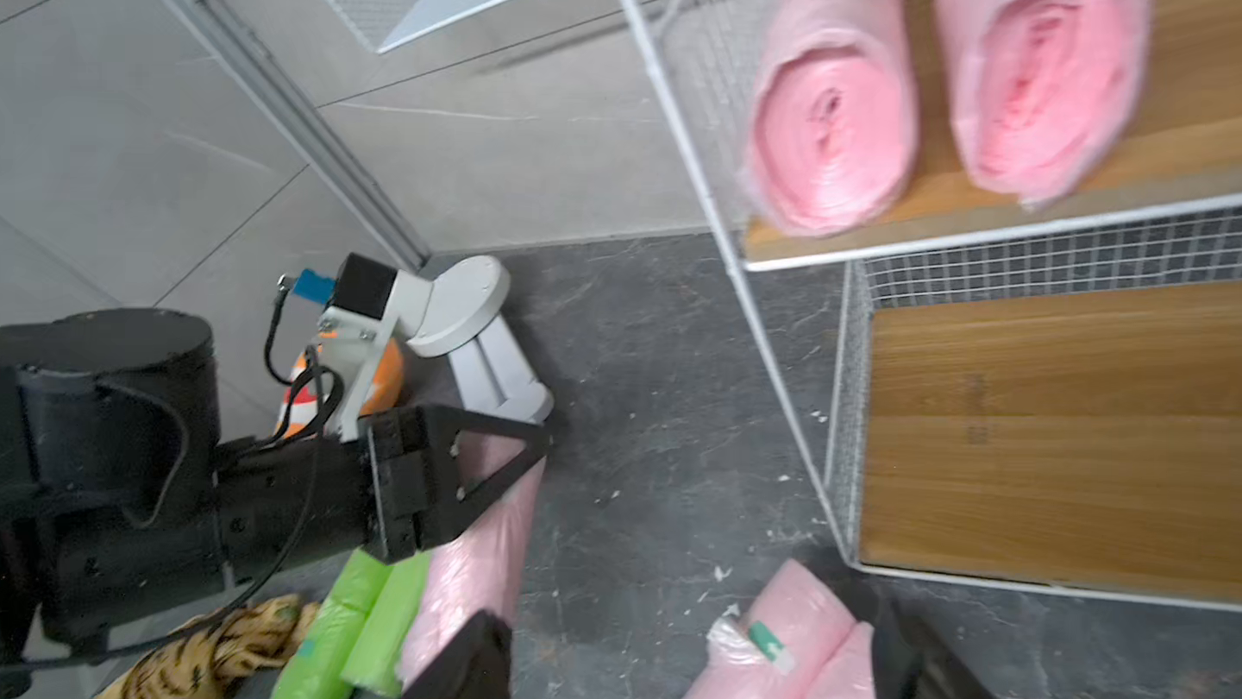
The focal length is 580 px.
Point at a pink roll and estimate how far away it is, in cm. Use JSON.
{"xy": [832, 129], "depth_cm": 17.3}
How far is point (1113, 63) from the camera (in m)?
0.137
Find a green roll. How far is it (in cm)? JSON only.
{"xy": [373, 664], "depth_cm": 39.3}
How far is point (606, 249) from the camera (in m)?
0.692
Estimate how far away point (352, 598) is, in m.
0.434
